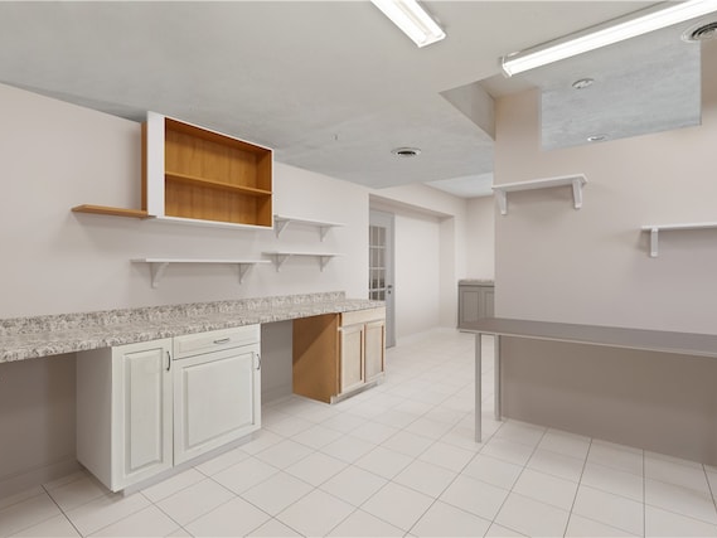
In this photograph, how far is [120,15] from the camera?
1.75 m

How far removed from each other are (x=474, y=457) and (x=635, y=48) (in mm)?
2712

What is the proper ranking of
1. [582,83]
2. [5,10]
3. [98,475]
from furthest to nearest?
[582,83] → [98,475] → [5,10]

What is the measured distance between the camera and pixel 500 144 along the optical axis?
3061mm

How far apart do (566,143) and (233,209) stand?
3.08 meters

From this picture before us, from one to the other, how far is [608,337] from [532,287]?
29.6 inches

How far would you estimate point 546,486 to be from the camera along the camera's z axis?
83.4 inches

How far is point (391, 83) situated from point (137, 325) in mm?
2202

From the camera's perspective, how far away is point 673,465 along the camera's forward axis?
2.31m

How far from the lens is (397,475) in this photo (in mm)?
2259

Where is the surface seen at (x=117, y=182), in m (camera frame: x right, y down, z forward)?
(-1.58, -0.57, 2.55)

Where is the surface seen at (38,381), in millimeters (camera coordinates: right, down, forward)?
(-1837, 644, 2241)

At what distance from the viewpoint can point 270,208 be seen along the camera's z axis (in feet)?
10.5

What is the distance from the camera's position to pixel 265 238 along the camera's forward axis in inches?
137

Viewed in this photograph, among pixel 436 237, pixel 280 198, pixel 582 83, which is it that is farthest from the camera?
pixel 436 237

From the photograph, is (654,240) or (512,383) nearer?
(654,240)

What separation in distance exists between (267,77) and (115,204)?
1.30 metres

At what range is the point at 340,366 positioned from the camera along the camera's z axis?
3.44 m

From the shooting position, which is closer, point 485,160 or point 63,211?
point 63,211

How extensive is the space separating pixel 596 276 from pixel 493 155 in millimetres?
1513

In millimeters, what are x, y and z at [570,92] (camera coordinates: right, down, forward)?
(1623, -1352, 2853)

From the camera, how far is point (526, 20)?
1.75 metres

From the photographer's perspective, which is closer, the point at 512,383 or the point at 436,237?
the point at 512,383
